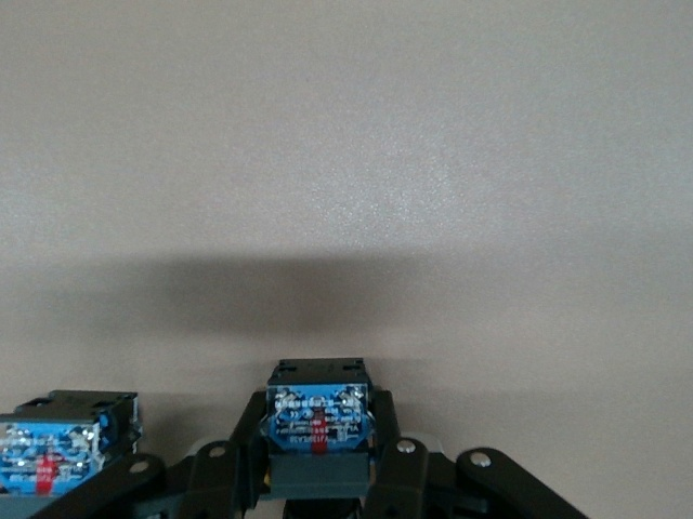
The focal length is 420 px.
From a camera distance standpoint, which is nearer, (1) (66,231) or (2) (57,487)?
(2) (57,487)

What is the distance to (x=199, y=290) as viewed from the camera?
0.161m

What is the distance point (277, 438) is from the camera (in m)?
0.136

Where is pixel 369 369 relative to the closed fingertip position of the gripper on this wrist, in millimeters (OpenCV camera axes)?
(19, -17, 0)

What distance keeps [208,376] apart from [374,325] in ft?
0.221

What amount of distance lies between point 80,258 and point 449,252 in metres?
0.142

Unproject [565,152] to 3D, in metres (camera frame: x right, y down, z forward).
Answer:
(0.084, -0.042, 0.160)

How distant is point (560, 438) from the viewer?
0.547 feet

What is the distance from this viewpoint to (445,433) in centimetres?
16.6

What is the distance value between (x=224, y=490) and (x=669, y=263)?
0.177m

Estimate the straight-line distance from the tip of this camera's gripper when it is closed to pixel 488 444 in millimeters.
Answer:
68

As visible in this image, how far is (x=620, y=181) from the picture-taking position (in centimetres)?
16.1

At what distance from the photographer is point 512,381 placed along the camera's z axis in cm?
16.5

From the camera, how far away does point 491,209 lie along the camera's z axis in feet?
0.529

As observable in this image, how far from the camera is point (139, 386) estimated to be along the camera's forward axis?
0.532 feet

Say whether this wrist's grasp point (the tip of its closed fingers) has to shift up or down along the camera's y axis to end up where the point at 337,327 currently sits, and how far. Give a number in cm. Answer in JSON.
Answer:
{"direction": "up", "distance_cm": 3.4}

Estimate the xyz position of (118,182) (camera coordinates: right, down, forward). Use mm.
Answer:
(-87, -30, 158)

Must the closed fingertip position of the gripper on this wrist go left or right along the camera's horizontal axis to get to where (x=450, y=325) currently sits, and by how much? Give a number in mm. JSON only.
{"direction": "right", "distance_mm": 51}

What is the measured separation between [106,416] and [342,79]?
14.8cm

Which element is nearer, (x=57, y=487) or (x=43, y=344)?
(x=57, y=487)

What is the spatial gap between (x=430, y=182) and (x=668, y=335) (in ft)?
0.373

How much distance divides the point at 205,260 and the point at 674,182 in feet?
0.605

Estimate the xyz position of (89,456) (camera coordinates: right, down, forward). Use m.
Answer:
(-0.086, 0.065, 0.137)

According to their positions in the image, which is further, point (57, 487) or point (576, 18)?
point (576, 18)

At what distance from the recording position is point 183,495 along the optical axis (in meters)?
0.094
